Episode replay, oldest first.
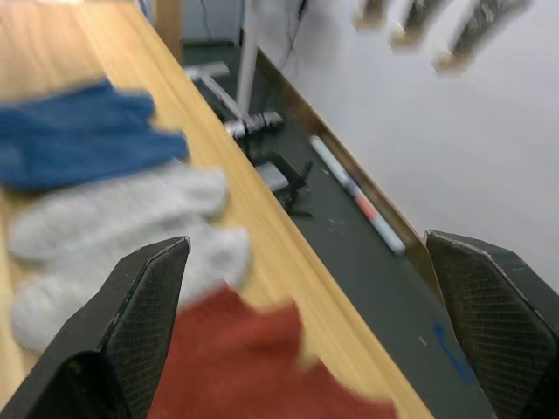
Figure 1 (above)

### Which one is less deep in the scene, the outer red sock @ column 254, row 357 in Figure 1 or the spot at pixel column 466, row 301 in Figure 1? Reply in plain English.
The spot at pixel column 466, row 301 in Figure 1, I think.

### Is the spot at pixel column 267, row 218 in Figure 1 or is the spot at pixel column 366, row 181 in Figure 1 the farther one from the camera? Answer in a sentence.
The spot at pixel column 366, row 181 in Figure 1 is further.

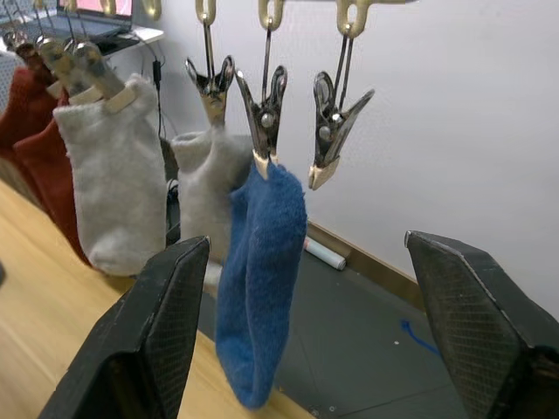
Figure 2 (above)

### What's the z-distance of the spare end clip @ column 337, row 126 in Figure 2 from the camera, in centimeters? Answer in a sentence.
I'd say 16.9 cm.

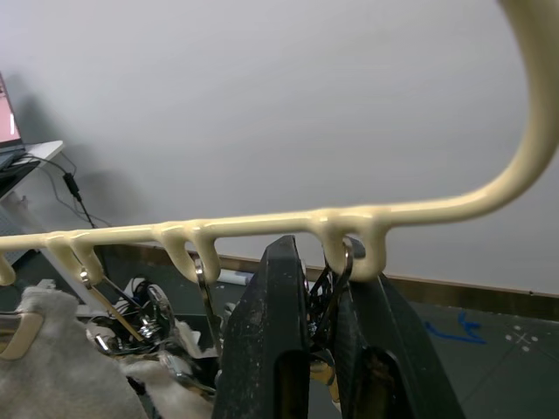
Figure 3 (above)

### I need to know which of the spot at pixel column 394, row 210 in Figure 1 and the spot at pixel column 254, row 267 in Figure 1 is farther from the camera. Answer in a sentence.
The spot at pixel column 394, row 210 in Figure 1 is the farther one.

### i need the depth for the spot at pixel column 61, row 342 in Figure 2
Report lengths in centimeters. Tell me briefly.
30.8 cm or so.

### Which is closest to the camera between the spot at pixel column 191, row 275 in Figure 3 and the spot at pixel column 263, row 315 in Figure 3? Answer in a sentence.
It looks like the spot at pixel column 263, row 315 in Figure 3 is nearer.

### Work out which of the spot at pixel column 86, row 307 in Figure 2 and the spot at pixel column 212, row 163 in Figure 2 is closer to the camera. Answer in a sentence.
I'd say the spot at pixel column 212, row 163 in Figure 2.

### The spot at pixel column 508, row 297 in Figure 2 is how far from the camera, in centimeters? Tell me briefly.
Estimated at 6.6 cm.

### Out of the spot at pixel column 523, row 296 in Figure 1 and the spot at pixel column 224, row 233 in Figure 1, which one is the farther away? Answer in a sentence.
The spot at pixel column 224, row 233 in Figure 1 sits farther back.

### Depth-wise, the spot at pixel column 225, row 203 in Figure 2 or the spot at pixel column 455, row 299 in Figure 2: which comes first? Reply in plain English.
The spot at pixel column 455, row 299 in Figure 2, it seems.

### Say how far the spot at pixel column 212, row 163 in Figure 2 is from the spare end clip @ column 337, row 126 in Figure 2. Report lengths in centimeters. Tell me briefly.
Estimated: 10.0 cm.

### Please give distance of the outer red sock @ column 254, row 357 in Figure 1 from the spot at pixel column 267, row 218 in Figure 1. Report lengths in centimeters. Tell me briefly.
Roughly 14.7 cm.

